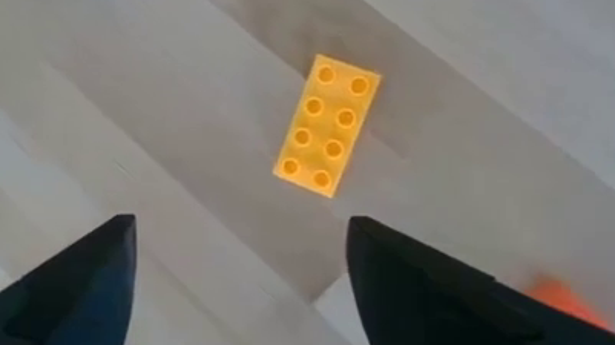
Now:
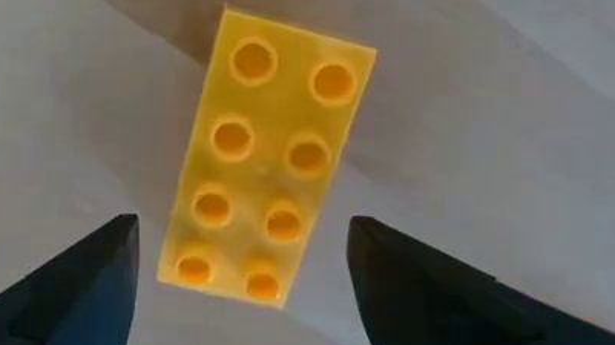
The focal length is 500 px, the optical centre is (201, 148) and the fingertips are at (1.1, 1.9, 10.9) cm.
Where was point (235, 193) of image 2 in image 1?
[313, 132]
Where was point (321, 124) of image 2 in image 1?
[352, 104]
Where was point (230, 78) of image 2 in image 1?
[316, 82]
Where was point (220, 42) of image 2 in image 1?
[312, 66]
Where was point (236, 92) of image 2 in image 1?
[318, 88]
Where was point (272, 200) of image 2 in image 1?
[329, 138]
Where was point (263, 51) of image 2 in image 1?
[329, 70]
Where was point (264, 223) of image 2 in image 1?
[324, 147]
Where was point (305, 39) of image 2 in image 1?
[348, 67]
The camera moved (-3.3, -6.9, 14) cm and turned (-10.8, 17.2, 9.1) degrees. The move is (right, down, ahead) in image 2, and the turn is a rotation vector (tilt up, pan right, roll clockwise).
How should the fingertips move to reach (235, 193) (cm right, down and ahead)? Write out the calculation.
Same point in image 1: (313, 132)
Lens distortion: small
Corrected for the turn = (313, 132) rotated by (10.8, -17.2, -9.1) degrees = (151, 31)
Shift in y = 31 − 193 = -162 px
Pixels from centre = 31 − 148 = -117 px
Depth = (focal length × move down − pixels from centre × move ahead) ÷ shift = (500 × (-6.9) − (-117) × 14) ÷ (-162) = (-3450 − (-1638)) ÷ (-162) = -1812 ÷ (-162) = 11.2 cm
Right of the camera = (x − centre x) × depth ÷ focal length = (235 − 201) × 11.2 ÷ 500 = 0.8 cm
Down from the camera = (y − centre y) × depth ÷ focal length = (193 − 148) × 11.2 ÷ 500 = 1.0 cm
From the fingertips = (right, down, depth) − fingertips = (0.8, 1.0, 11.2) − (1.1, 1.9, 10.9) = (-0.3, -0.9, 0.3) cm
Would closing now pinch that exact spot? maybe
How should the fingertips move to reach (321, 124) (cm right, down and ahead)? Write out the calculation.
Same point in image 1: (352, 104)
Lens distortion: small
Corrected for the turn = (352, 104) rotated by (10.8, -17.2, -9.1) degrees = (184, -2)
Shift in x = 184 − 321 = -137 px
Pixels from centre = 184 − 201 = -17 px
Depth = (focal length × move right − pixels from centre × move ahead) ÷ shift = (500 × (-3.3) − (-17) × 14) ÷ (-137) = (-1650 − (-238)) ÷ (-137) = -1412 ÷ (-137) = 10.3 cm
Right of the camera = (x − centre x) × depth ÷ focal length = (321 − 201) × 10.3 ÷ 500 = 2.5 cm
Down from the camera = (y − centre y) × depth ÷ focal length = (124 − 148) × 10.3 ÷ 500 = -0.5 cm
From the fingertips = (right, down, depth) − fingertips = (2.5, -0.5, 10.3) − (1.1, 1.9, 10.9) = (1.4, -2.4, -0.6) cm
Would closing now pinch that exact spot? no
